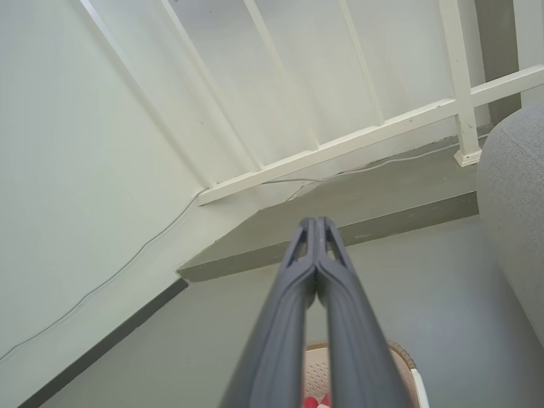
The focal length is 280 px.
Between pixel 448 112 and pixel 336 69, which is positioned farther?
pixel 336 69

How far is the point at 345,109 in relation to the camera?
2.875 ft

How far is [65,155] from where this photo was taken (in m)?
0.812

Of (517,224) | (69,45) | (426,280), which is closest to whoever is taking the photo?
(517,224)

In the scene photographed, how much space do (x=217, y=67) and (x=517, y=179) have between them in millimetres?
897

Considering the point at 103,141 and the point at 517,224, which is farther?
the point at 103,141

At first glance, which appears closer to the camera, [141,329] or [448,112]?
[448,112]

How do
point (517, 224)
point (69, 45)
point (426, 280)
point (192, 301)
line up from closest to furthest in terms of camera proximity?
point (517, 224)
point (426, 280)
point (69, 45)
point (192, 301)

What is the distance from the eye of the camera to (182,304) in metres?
0.970

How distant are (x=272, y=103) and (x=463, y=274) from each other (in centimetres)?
76.2

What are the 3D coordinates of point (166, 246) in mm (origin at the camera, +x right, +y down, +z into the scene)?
(-350, 145, 984)

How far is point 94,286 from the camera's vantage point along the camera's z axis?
3.005 ft

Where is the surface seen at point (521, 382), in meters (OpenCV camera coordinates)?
(0.358, 0.259, 0.346)

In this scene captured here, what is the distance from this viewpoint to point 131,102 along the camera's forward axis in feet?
2.789

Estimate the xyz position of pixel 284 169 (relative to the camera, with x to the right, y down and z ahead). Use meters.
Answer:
(0.039, -0.102, 0.834)

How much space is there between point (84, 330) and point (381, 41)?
4.187 ft

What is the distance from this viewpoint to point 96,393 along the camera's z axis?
83.3cm

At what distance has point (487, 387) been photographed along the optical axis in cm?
36.7

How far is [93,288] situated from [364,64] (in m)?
1.011

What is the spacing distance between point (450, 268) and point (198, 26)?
3.201ft

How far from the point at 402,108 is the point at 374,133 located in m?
0.254

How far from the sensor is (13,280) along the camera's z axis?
82.2 cm

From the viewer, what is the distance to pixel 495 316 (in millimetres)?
431
